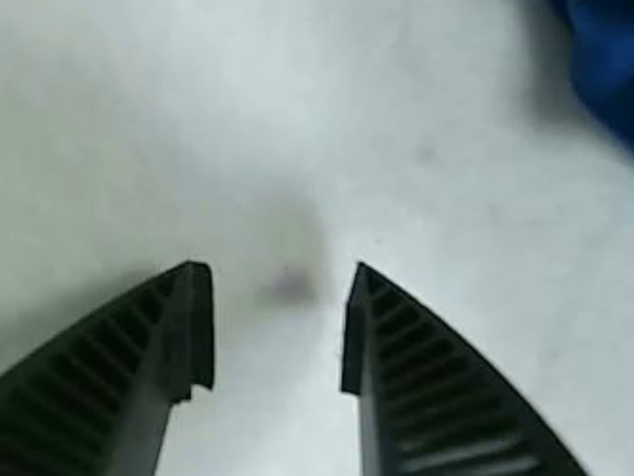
What's the z-distance of the spot at pixel [428, 394] from the camera?
a. 62 millimeters
b. 102 millimeters
Answer: b
How far is the spot at pixel [535, 148] from me, looking through this camera?
a. 73 millimeters
b. 136 millimeters
Answer: b
What's the range from the camera to the spot at pixel [23, 238]?
a. 68 millimeters
b. 39 millimeters
c. 117 millimeters
d. 203 millimeters
Answer: c
What is the direct line distance between the spot at pixel [428, 394] and the spot at pixel [535, 148]?
a. 80 millimeters
b. 124 millimeters
c. 51 millimeters
Answer: c
Depth of the spot at pixel [275, 239] from the viewer?
a. 127 millimeters
b. 237 millimeters
Answer: a
What distance separates the spot at pixel [455, 285] from the camera?
a. 135 millimeters
b. 73 millimeters
Answer: a
